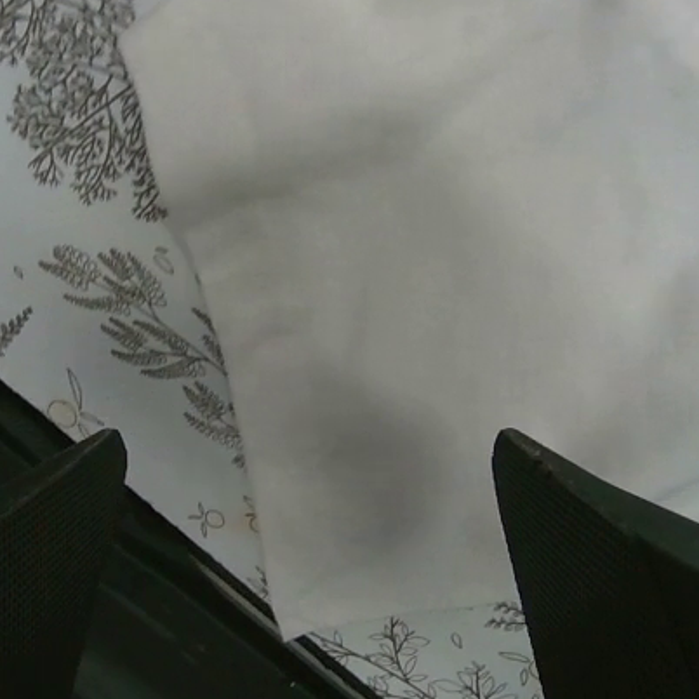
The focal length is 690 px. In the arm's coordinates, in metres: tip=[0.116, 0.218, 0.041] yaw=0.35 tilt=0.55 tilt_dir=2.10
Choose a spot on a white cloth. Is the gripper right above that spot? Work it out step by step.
White cloth: pixel (480, 192)
Spot straight below the gripper: (322, 391)
Gap right in the picture ≈ 0.037 m
Gap up in the picture ≈ 0.051 m
Picture right, in the arm's axes = (cos(yaw), sin(yaw)) = (cos(0.35), sin(0.35)) = (0.939, 0.343)
Picture up, in the arm's axes = (-sin(yaw), cos(yaw)) = (-0.343, 0.939)
Move = gap right * picture right + gap up * picture up = 0.037 * (0.939, 0.343) + 0.051 * (-0.343, 0.939) = (0.017, 0.061) m
Goal = tip + move = (0.116, 0.218) + (0.017, 0.061) = (0.133, 0.279) m
Length of the move = sqrt(0.017^2 + 0.061^2) = 0.063 m
Lined up (within 0.02 m)? 0.063 >= 0.02, so no
